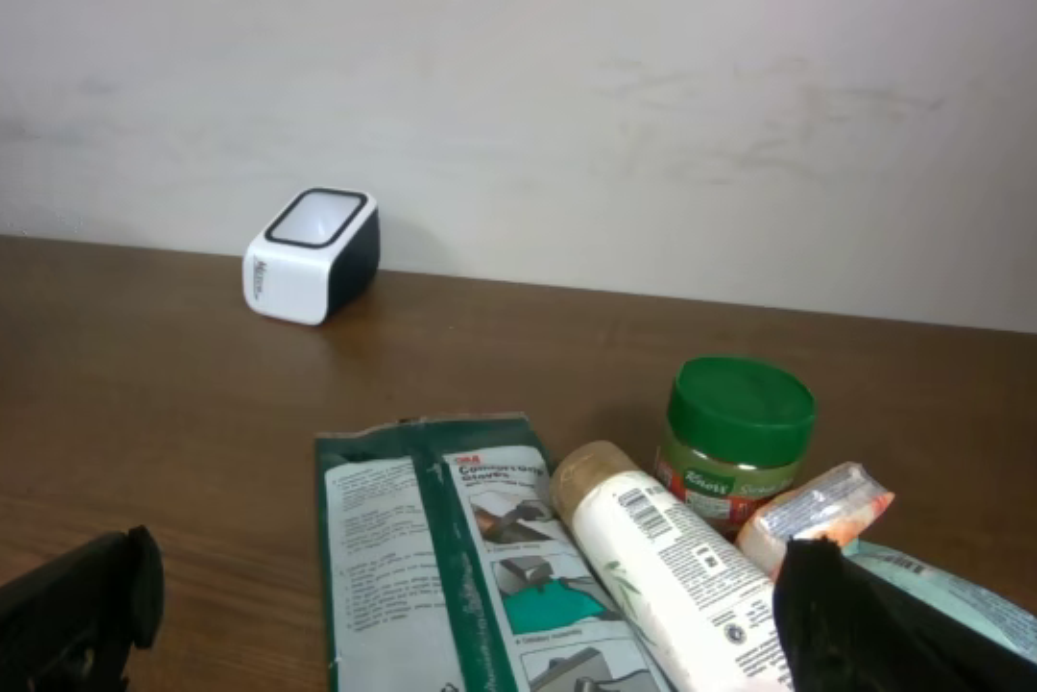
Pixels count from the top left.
Measured lengthwise in real life, which is shorter, the ribbed green lid or the white barcode scanner?
The ribbed green lid.
The white barcode scanner stays put while the ribbed green lid is moved to it. Is that move closer to the camera or farther from the camera?
Farther.
Taking the white barcode scanner as the fixed target, in which direction, right or left, must the ribbed green lid travel within the frame?
Left.
